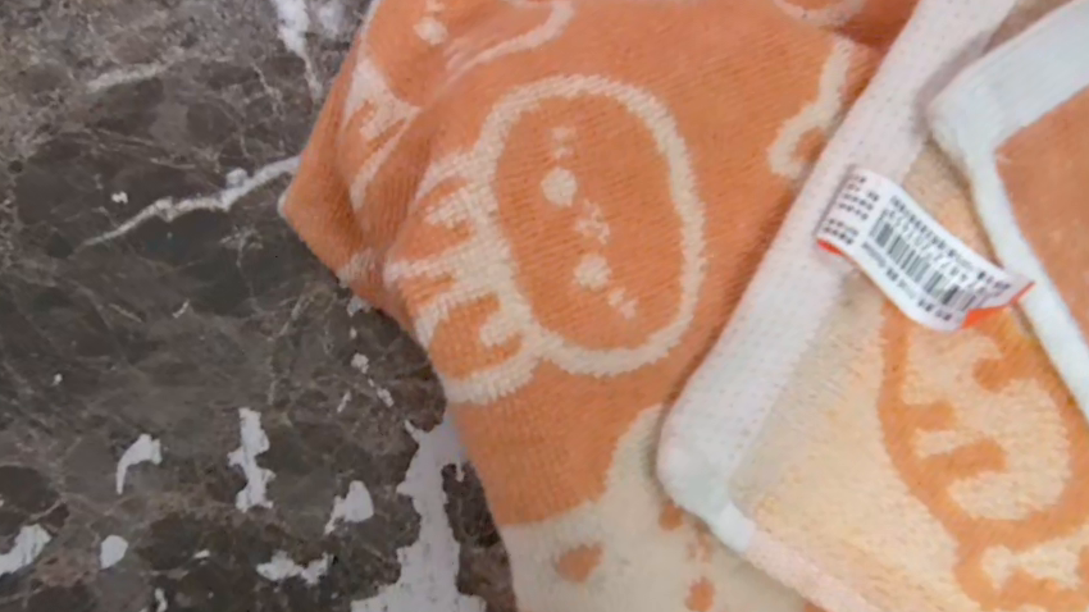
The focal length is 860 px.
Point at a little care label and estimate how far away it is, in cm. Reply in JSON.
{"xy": [923, 265], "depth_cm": 15.9}
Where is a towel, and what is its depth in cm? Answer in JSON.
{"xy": [820, 169], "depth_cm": 16.0}
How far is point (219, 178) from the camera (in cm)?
19.6
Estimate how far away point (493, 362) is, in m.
0.151
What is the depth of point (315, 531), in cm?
18.3
